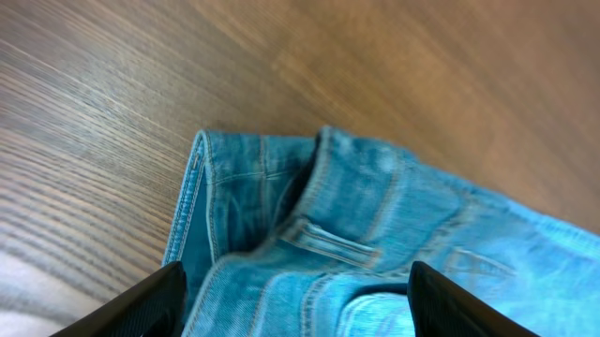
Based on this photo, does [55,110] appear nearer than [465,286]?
Yes

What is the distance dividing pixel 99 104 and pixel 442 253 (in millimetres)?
297

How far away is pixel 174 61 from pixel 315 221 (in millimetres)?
142

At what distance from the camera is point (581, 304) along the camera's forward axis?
1.329 feet

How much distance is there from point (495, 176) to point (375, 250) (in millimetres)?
173

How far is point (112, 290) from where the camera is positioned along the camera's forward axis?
0.580 ft

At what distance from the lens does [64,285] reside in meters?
0.17

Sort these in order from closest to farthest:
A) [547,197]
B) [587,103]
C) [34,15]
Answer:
[34,15] < [547,197] < [587,103]

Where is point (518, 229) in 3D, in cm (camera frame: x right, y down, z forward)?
(24.5, 6.8, 33.8)

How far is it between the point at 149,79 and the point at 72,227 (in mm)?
94

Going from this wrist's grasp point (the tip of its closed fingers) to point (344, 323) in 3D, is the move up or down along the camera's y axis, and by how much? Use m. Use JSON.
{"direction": "down", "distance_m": 0.091}

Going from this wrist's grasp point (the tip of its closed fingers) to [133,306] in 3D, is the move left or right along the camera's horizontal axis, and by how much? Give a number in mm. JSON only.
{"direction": "left", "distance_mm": 36}

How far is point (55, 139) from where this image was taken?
0.532ft

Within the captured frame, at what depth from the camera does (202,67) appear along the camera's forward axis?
19.2 centimetres

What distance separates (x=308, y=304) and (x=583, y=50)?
46.5 centimetres

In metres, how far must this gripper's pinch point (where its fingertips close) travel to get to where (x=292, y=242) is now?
0.12

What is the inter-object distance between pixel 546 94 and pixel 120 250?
0.45 meters

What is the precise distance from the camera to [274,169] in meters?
0.21

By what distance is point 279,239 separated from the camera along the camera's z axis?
0.21 metres

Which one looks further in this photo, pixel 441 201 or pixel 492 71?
pixel 492 71

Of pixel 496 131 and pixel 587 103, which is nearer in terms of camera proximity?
pixel 496 131

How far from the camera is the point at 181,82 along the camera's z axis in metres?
0.19

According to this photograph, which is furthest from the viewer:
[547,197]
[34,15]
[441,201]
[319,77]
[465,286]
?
[547,197]

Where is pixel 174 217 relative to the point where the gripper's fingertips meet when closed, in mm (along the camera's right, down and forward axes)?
(-77, -4, 93)

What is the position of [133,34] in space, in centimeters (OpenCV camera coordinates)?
(-9.7, -7.9, 17.6)

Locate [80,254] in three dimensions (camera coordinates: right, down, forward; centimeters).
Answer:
(-12.4, 4.8, 16.9)

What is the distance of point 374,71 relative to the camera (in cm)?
24.9
